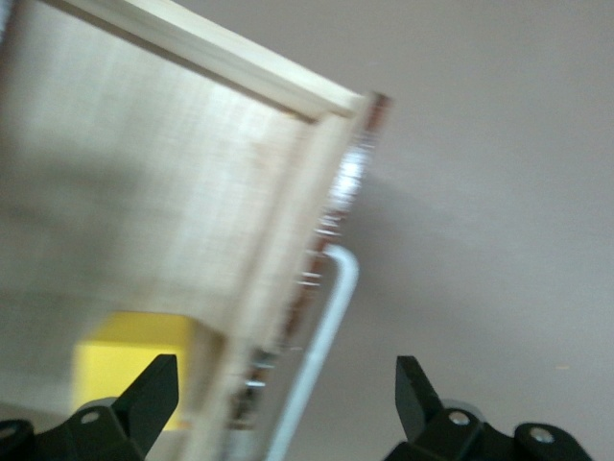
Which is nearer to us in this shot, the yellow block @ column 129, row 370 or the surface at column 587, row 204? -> The yellow block @ column 129, row 370
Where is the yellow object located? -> The yellow object is inside the pale wooden drawer.
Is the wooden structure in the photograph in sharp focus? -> No, it is blurred.
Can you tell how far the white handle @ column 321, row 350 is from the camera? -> 38 cm
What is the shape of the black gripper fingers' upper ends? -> The upper ends of the black gripper fingers are angular and taper towards a narrow tip.
